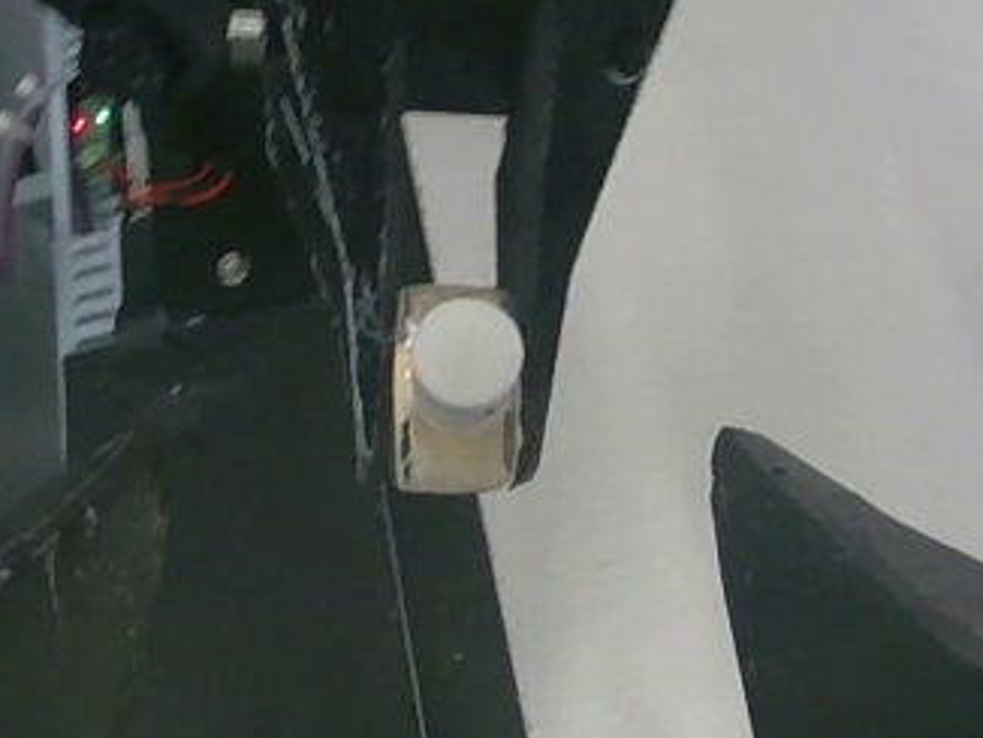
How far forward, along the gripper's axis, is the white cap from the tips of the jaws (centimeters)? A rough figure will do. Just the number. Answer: 2
